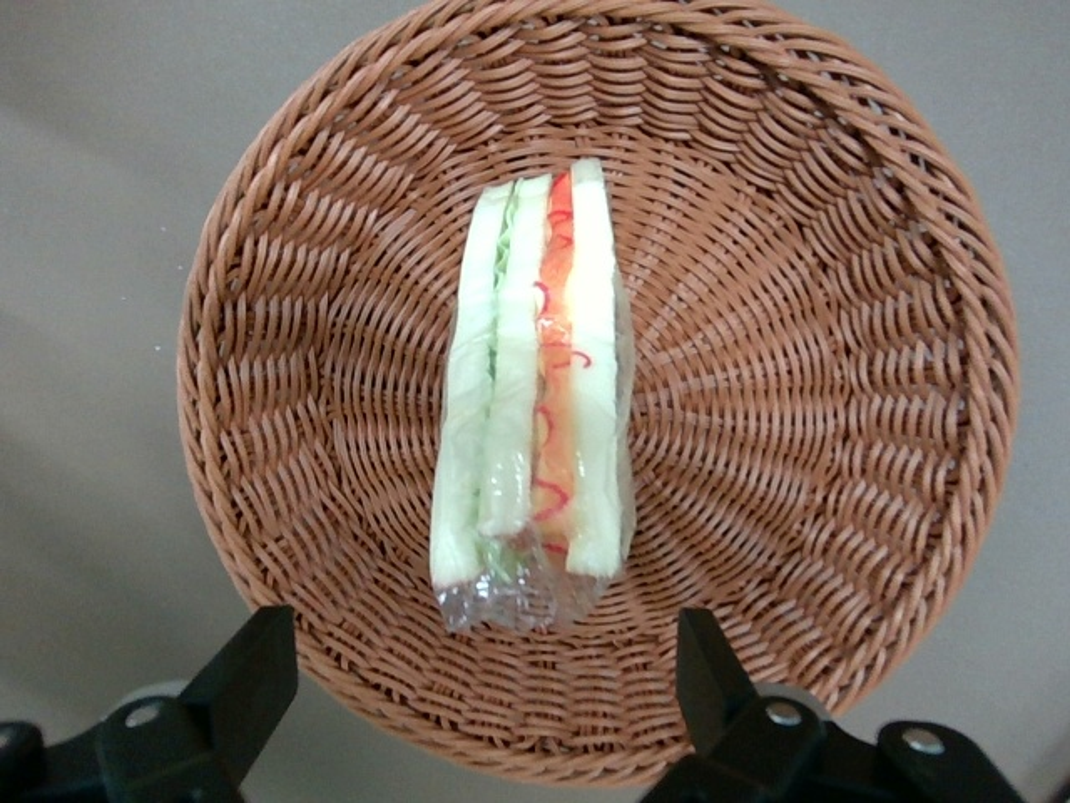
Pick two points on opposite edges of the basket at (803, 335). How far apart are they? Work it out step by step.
Actual size ≈ 29.1 cm
Opposite edges: (178, 393), (1017, 393)
Apparent size = 1017 - 178 = 839 px
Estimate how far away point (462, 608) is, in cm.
15.9
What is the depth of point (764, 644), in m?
0.263
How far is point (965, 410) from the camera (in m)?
0.216
